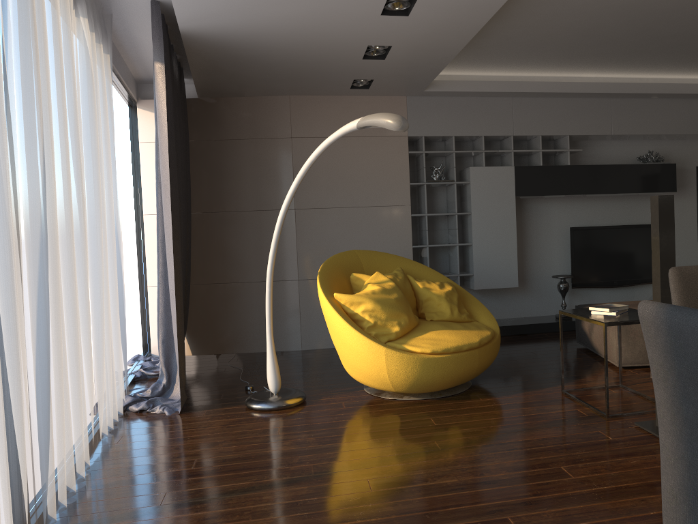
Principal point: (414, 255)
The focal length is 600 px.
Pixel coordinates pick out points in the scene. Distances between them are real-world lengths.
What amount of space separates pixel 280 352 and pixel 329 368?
979 millimetres

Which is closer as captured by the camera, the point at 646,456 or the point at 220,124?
the point at 646,456

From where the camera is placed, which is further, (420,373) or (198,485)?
(420,373)

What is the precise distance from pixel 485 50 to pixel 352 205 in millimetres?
1933

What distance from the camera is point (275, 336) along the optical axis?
19.4 feet

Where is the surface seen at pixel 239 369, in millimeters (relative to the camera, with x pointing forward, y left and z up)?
(5186, 1518, -980)

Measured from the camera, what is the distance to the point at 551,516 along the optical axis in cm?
234

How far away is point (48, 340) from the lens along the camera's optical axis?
2343 mm

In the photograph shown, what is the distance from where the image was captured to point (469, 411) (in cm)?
372

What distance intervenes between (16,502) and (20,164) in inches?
48.1

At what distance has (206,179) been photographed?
229 inches

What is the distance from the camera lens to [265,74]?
198 inches

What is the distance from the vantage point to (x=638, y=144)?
23.1ft

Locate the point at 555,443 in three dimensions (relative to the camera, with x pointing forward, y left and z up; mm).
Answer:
(3117, -728, -975)

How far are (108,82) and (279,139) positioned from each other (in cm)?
198

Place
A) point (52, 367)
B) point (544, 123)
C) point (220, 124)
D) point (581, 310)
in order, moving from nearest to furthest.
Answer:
point (52, 367)
point (581, 310)
point (220, 124)
point (544, 123)

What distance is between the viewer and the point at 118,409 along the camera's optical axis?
3.86 m

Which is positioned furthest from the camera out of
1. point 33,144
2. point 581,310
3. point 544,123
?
point 544,123

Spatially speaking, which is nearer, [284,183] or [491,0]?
[491,0]

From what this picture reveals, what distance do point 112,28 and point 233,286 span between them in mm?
2591

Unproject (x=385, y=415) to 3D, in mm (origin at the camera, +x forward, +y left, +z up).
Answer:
(3722, 184, -987)

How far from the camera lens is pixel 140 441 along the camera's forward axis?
341 centimetres

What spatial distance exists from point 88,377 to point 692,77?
638cm
